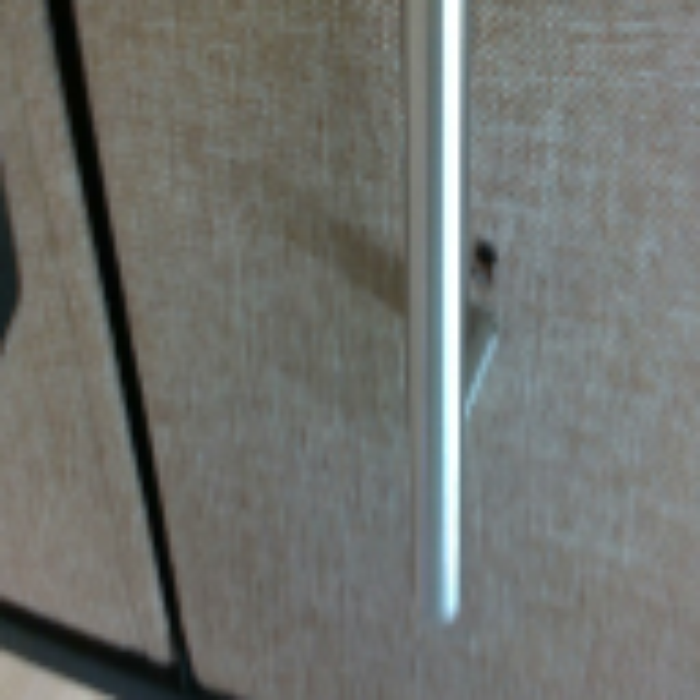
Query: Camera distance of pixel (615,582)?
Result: Close to 16.6 centimetres.
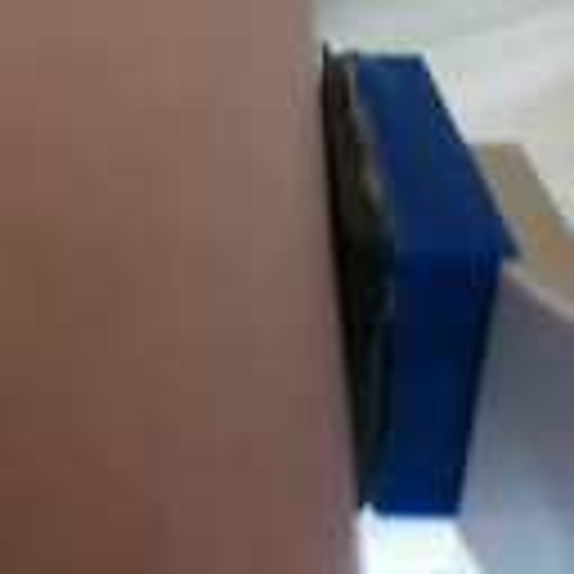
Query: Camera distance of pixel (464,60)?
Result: Close to 11.9 centimetres.
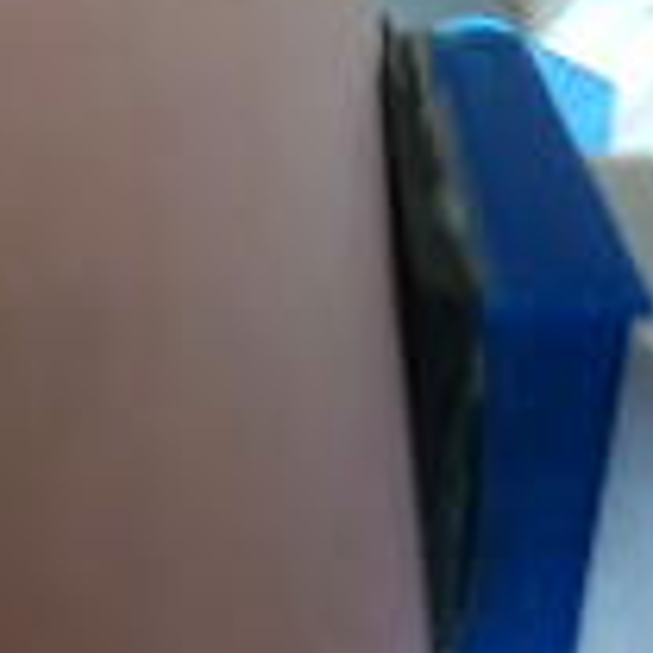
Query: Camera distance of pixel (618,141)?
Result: Close to 40.2 centimetres.
